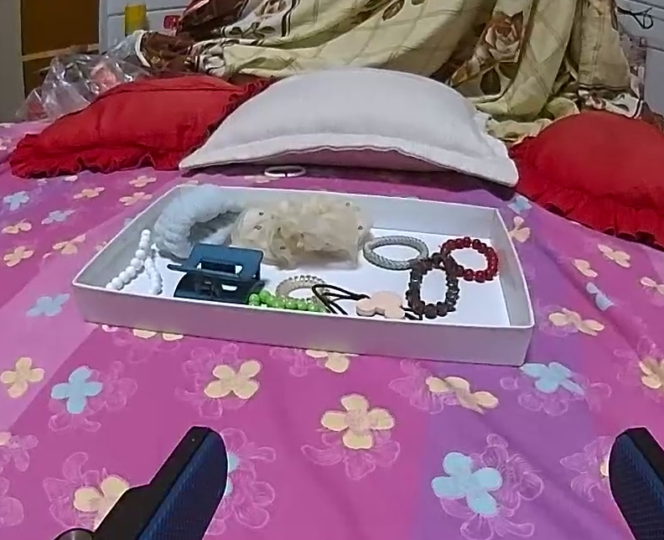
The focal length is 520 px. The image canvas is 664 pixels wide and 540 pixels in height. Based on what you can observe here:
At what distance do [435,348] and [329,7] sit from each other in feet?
3.303

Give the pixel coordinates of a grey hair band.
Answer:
[391,253]

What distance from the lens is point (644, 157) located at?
0.561 m

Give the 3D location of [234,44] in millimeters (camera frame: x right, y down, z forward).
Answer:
(-233, -505, 1078)

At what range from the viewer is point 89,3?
1.290 m

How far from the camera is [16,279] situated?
1.411 ft

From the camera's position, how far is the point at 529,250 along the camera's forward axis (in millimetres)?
483

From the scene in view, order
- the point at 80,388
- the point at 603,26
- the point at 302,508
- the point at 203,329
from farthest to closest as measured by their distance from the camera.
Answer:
the point at 603,26
the point at 203,329
the point at 80,388
the point at 302,508

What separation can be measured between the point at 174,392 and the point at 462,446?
178 mm

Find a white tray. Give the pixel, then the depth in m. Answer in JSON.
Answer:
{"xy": [306, 330], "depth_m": 0.340}

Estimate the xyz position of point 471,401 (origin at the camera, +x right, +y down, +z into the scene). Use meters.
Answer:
(0.084, 0.081, 0.301)

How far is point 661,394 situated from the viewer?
0.972ft

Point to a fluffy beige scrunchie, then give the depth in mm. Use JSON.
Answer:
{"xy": [299, 230], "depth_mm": 427}

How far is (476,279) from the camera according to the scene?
43.1 cm

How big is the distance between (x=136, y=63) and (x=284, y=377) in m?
1.021

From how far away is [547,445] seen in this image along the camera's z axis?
266mm

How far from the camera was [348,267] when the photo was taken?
0.446 m

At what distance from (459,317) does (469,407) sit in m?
0.102

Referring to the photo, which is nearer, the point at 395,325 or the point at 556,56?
the point at 395,325

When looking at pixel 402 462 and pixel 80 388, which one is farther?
pixel 80 388
